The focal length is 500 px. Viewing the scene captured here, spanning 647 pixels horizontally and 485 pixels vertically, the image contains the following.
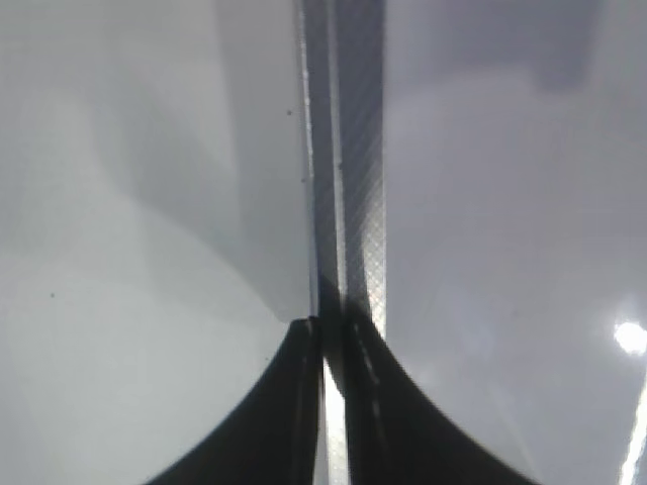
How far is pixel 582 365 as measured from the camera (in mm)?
137

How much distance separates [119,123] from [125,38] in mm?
16

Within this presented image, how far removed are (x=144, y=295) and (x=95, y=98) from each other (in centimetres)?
4.5

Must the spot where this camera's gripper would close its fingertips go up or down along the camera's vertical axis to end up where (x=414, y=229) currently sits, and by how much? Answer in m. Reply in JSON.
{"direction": "up", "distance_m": 0.034}

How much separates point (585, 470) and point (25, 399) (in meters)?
0.162

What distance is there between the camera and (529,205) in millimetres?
115

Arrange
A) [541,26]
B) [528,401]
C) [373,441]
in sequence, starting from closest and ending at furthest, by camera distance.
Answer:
[373,441], [541,26], [528,401]

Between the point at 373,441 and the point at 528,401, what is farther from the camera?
the point at 528,401

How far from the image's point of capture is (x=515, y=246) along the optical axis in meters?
0.119

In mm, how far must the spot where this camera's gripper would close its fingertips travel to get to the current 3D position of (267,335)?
19

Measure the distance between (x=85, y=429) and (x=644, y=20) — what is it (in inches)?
6.28

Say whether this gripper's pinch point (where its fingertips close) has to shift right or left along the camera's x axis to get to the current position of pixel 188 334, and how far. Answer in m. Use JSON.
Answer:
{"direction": "left", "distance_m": 0.036}

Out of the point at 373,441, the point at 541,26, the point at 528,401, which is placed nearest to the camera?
the point at 373,441

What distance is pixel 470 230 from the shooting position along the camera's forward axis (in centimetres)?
11.5

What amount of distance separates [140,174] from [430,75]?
6.3 centimetres

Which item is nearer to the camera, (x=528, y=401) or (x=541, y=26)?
(x=541, y=26)

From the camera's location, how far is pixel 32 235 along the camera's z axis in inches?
4.24

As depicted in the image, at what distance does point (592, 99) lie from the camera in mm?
106

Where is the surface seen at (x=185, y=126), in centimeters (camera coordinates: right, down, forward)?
(-2.8, -2.0, 10.1)

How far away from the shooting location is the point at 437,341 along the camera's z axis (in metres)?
0.128

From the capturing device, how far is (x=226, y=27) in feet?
0.307

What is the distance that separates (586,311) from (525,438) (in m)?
0.044

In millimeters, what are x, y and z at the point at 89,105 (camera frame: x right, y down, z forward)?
(-46, -24, 98)

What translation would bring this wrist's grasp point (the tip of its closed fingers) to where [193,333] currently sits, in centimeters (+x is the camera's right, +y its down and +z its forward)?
(-3.4, -0.9, 0.2)

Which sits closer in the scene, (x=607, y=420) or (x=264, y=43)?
(x=264, y=43)

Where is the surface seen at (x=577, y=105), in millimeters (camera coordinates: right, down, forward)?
(54, -25, 106)

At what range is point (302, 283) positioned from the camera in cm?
11.7
